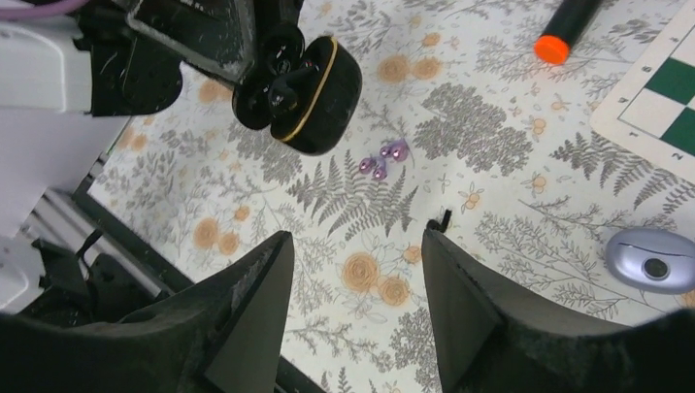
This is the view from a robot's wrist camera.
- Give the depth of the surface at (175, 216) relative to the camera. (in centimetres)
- approximately 56.0 centimetres
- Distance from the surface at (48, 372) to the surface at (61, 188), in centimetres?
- approximately 81.8 centimetres
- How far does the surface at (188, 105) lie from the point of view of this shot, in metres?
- approximately 0.623 metres
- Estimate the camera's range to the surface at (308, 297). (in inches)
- approximately 17.4 inches
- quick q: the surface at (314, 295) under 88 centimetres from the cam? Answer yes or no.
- yes
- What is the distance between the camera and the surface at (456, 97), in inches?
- approximately 17.5 inches
